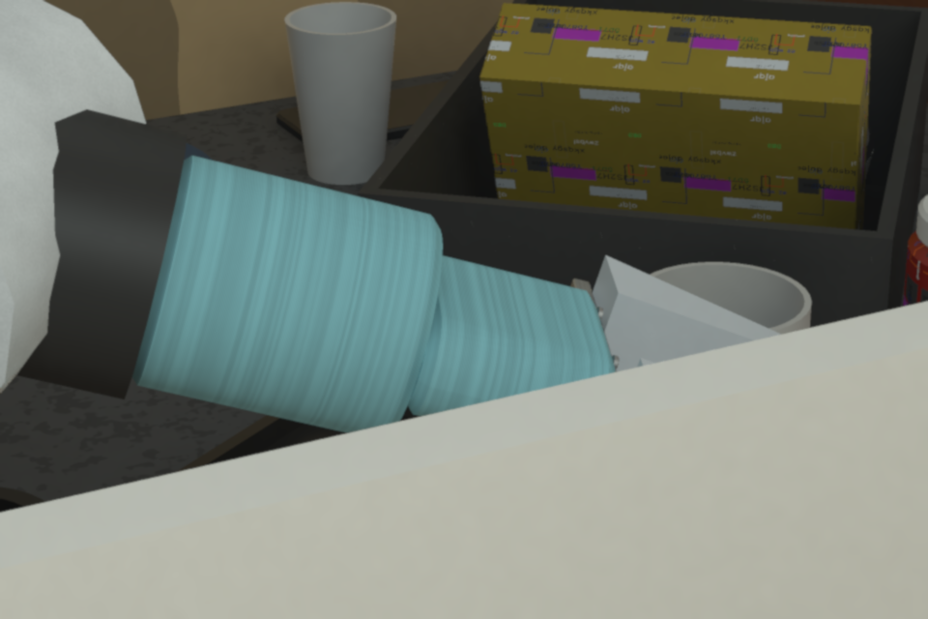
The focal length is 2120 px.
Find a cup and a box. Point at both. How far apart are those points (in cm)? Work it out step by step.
Cup: pixel (342, 86), depth ≈ 135.1 cm
Box: pixel (680, 113), depth ≈ 112.5 cm
Gap across the image ≈ 19.5 cm
Depth gap = 135.1 - 112.5 = 22.6 cm
Straight-line distance = sqrt(gap across the image^2 + depth gap^2) = sqrt(19.5^2 + 22.6^2) = 29.8 cm
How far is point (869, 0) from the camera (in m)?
1.600
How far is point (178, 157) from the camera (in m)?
0.604
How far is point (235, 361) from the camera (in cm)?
60.5
